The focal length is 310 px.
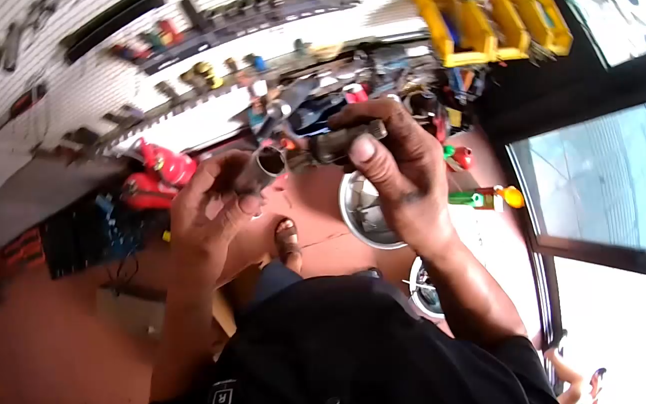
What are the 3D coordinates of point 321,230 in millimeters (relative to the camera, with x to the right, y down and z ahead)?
(-6, 121, 1316)

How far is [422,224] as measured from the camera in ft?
0.74

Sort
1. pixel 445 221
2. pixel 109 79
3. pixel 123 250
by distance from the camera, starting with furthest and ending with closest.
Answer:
pixel 123 250 > pixel 109 79 > pixel 445 221

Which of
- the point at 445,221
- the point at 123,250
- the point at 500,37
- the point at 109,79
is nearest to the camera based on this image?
the point at 445,221

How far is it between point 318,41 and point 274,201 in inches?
32.29

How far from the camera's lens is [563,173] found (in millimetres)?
1358

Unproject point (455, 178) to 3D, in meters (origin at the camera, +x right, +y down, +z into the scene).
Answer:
(0.622, -0.119, 1.350)

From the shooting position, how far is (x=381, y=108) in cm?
20.0

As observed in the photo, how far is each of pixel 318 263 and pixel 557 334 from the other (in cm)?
164.8

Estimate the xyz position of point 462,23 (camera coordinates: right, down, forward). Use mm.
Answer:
(319, -398, 551)

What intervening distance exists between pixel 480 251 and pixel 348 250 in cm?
75.0

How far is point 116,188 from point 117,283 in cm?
37.0

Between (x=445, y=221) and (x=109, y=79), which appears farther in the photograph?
(x=109, y=79)

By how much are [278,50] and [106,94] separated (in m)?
0.40

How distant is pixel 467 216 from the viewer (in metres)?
1.50

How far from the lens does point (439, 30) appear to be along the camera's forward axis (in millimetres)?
543

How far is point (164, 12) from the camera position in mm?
372

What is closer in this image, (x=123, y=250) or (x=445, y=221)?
(x=445, y=221)

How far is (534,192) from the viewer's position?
1.37 meters

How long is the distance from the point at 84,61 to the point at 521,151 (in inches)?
68.73

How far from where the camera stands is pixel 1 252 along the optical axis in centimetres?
91.8

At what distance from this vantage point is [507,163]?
1.41 meters
